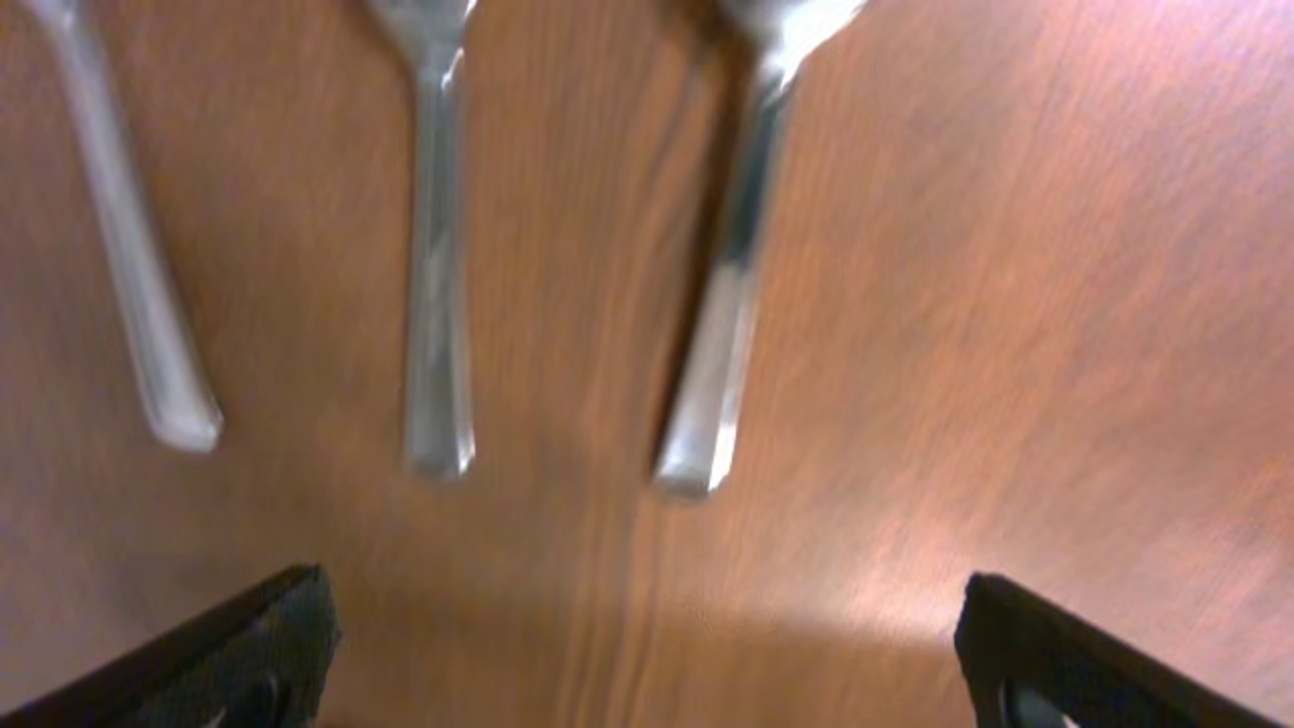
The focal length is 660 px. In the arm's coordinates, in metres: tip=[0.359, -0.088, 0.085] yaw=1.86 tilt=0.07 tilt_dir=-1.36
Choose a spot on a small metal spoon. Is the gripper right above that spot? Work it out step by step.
Small metal spoon: pixel (441, 334)
Where the gripper would land: (668, 348)
Offset right in the picture ≈ -0.063 m
Offset up in the picture ≈ 0.002 m
Picture right, in the arm's axes = (cos(yaw), sin(yaw)) = (cos(1.86), sin(1.86)) = (-0.285, 0.958)
Picture up, in the arm's axes = (-sin(yaw), cos(yaw)) = (-0.958, -0.285)
Move = offset right × picture right + offset up × picture up = -0.063 × (-0.285, 0.958) + 0.002 × (-0.958, -0.285) = (0.016, -0.061) m
Goal = tip + move = (0.359, -0.088) + (0.016, -0.061) = (0.375, -0.149) m
Distance to move = √(0.016² + (-0.061)²) = 0.063 m
Lined up (within 0.02 m)? 0.063 ≥ 0.02, so no
